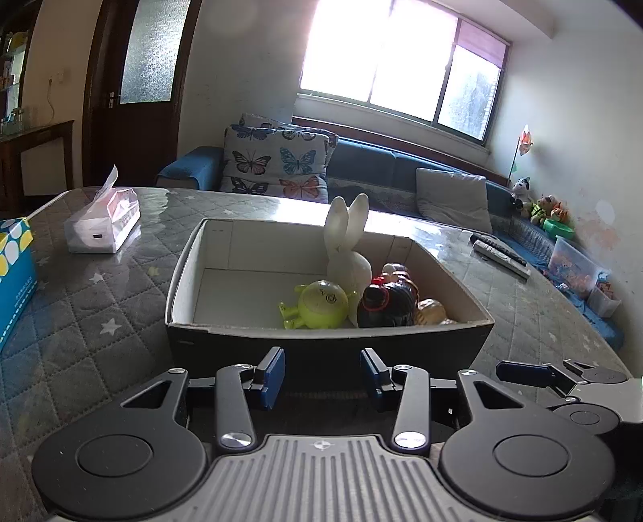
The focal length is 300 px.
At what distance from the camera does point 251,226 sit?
0.333 meters

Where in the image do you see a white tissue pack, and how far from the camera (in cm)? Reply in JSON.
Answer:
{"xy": [103, 225], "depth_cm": 30.7}

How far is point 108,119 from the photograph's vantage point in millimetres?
1600

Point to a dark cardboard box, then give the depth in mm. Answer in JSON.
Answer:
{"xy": [322, 341], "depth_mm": 195}

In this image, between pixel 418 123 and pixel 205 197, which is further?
pixel 418 123

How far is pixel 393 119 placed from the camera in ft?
7.726

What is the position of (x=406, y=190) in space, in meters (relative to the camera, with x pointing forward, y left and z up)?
(1.972, -0.586, 0.645)

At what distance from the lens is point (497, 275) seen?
53.4cm

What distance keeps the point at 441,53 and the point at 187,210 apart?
2.984 metres

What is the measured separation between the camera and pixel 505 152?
231.3 cm

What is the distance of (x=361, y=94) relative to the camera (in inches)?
91.13

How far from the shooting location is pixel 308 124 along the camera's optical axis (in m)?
2.084

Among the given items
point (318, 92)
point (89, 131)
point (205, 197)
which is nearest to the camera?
point (205, 197)

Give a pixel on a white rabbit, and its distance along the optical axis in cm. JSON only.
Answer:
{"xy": [348, 249], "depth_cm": 33.1}

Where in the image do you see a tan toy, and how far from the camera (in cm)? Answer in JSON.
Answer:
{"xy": [432, 311], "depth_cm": 29.1}

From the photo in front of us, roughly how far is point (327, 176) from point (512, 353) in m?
1.730

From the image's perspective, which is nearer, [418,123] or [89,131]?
[89,131]

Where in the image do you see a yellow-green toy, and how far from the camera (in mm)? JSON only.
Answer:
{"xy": [318, 305], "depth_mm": 267}

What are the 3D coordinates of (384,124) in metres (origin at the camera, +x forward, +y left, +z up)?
(2.366, -0.549, 1.416)

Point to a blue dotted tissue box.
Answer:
(14, 273)

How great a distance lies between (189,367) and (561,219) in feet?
8.198

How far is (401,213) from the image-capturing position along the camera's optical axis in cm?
187.8

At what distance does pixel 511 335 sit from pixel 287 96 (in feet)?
6.322
